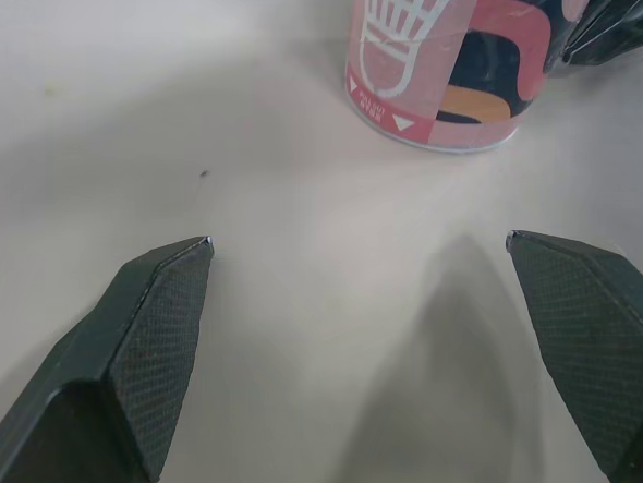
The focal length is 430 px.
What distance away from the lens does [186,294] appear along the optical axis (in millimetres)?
84

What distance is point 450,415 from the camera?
0.09m

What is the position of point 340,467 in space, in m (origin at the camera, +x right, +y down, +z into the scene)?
(0.004, 0.044, 0.084)

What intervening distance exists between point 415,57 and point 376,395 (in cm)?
8.3

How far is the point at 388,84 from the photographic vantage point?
12.1 cm

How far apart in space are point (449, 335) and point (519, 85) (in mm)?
68

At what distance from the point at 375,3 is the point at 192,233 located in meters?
0.08

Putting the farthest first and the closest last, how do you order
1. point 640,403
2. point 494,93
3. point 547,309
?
point 494,93, point 547,309, point 640,403

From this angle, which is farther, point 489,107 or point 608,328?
point 489,107

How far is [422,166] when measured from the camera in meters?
0.13

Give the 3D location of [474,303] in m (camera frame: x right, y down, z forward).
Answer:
(0.037, 0.015, 0.103)

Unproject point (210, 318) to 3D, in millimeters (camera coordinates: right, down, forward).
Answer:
(-25, 18, 98)

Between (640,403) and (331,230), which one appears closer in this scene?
(640,403)

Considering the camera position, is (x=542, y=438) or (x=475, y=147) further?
(x=475, y=147)

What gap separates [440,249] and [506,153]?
4.9 centimetres

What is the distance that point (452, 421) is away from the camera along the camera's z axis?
0.296 ft

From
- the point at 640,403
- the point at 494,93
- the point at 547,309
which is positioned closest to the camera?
the point at 640,403

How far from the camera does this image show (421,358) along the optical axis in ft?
0.32

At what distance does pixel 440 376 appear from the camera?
0.312 ft

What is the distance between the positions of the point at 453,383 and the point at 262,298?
0.05 meters

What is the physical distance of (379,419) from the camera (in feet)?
0.29

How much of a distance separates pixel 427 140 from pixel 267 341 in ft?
0.25

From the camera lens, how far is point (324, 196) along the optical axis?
120mm
